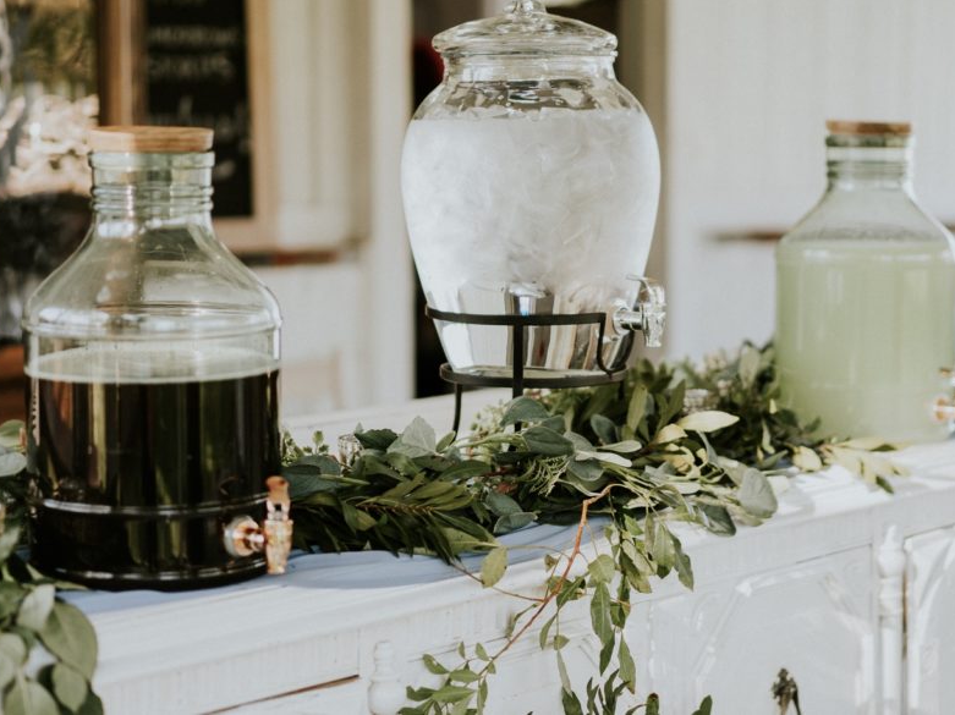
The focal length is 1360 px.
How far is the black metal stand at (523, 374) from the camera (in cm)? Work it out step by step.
Endpoints: (440, 374), (634, 332)
True size ≈ 17.9 cm
Apparent size = √((634 − 440)² + (374 − 332)²) = 198 px
Depth = focal length × true size / apparent size = 1360 × 17.9 / 198 = 122.9 cm
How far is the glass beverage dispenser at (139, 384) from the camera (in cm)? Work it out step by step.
Endpoints: (145, 126), (162, 588)
True size ≈ 31.8 cm
Apparent size = √((162 − 145)² + (588 − 126)²) = 462 px
Depth = focal length × true size / apparent size = 1360 × 31.8 / 462 = 93.6 cm
